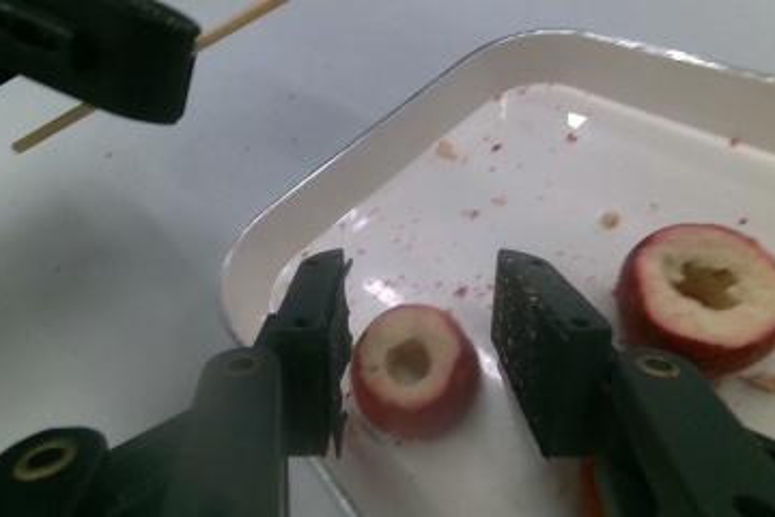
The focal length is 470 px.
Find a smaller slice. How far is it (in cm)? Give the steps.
Position in the image: (412, 367)
Endpoints: (415, 304), (415, 438)
Span in pixels = 438 - 304 = 134 px
Actual span ≈ 3.0 cm
Depth = focal length * actual span / span in pixels = 470 * 3.0 / 134 = 10.5 cm
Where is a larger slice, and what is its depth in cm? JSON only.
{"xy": [709, 294], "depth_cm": 9.5}
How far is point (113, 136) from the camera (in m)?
0.248
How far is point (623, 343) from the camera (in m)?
0.094
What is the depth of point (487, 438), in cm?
10.5
